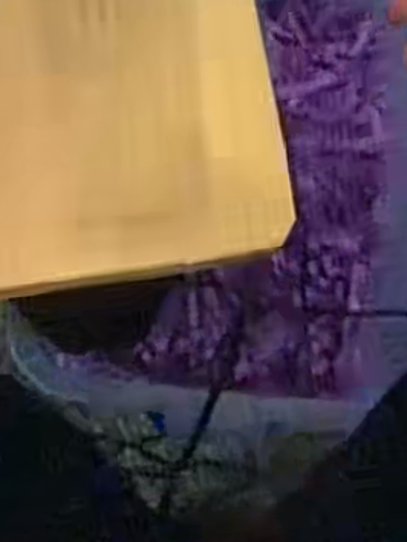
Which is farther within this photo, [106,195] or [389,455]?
[389,455]

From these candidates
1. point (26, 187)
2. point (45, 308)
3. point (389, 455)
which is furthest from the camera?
point (45, 308)

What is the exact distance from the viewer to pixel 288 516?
1.751 ft

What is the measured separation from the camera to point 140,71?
0.965 feet

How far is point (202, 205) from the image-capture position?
0.947ft

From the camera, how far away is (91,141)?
0.288m

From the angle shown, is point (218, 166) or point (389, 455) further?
point (389, 455)

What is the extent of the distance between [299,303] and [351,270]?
0.060m

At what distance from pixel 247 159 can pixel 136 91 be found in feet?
0.138

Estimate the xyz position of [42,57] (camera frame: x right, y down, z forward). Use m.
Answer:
(-0.052, -0.069, 0.290)

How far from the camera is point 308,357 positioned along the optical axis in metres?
0.865

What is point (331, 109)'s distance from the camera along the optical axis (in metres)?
0.839

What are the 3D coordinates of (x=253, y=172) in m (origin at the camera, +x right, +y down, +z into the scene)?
(0.016, -0.031, 0.290)

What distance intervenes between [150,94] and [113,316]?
55.7 centimetres

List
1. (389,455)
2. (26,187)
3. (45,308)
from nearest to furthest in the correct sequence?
(26,187)
(389,455)
(45,308)

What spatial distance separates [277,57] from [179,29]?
1.844 ft

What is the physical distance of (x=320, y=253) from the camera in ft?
2.804

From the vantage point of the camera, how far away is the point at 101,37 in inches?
11.58

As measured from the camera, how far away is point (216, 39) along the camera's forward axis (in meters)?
0.297

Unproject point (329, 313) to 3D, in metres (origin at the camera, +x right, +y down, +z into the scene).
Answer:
(0.115, 0.037, 0.870)

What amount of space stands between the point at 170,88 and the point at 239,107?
2.3 centimetres

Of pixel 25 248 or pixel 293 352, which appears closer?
pixel 25 248

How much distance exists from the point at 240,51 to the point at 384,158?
1.935ft
